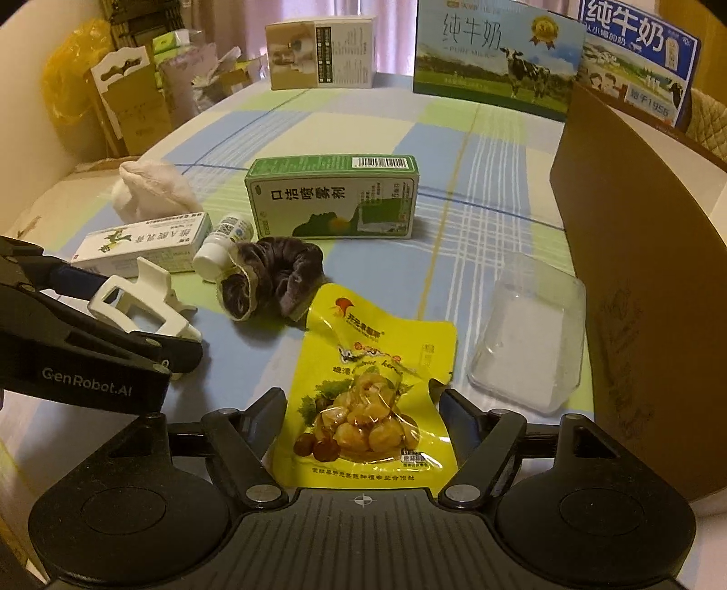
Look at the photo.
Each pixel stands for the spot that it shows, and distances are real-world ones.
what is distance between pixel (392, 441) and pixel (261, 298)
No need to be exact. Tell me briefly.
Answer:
roughly 0.10m
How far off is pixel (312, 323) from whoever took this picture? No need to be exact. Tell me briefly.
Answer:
I'd say 0.18m.
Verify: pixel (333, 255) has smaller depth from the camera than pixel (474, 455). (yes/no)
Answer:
no
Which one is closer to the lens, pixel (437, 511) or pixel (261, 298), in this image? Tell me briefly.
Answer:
Pixel (437, 511), I think.
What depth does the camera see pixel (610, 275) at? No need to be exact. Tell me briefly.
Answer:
About 0.16m.
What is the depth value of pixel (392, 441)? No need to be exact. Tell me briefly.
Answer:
About 0.12m from the camera.
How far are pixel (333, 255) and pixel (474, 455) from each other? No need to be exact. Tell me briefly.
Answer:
Roughly 0.18m in a straight line.
